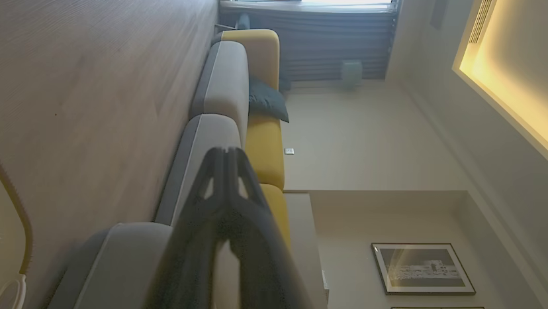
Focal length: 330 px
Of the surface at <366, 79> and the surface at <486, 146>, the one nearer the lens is the surface at <486, 146>.
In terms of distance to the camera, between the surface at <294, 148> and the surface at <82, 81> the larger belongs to the surface at <294, 148>.
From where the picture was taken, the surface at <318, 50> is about 3.72 m away.
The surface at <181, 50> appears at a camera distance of 1.83 m.
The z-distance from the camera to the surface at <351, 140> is 3.12 m.
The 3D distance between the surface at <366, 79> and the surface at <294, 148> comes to 1.59 m.
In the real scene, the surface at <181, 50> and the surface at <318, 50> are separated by 2.24 m, point to point.
